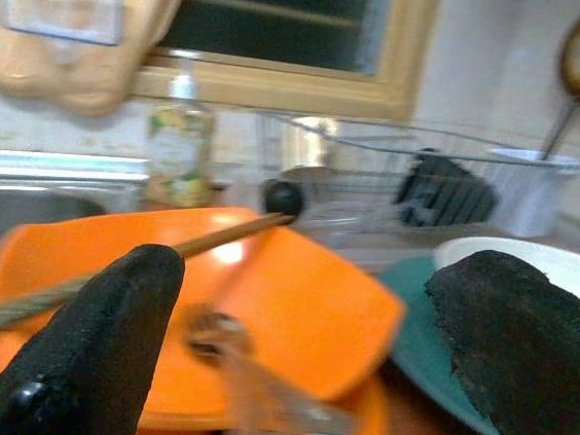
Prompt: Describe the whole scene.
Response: Two dark gripper fingers frame a kitchen sink area, with an orange container and some long-handled items close to the camera. A green dish and a white dish sit to the right. Behind them are a pump bottle, a wire rack and a wood-framed window.

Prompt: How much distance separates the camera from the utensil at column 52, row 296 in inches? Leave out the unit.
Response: 6.7

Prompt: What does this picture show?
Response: It shows a blurry close view of kitchenware by a sink, seen between two dark gripper fingers.

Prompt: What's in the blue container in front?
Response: The container in front is orange, not blue, and a long wooden stick and a metal utensil are seen at it.

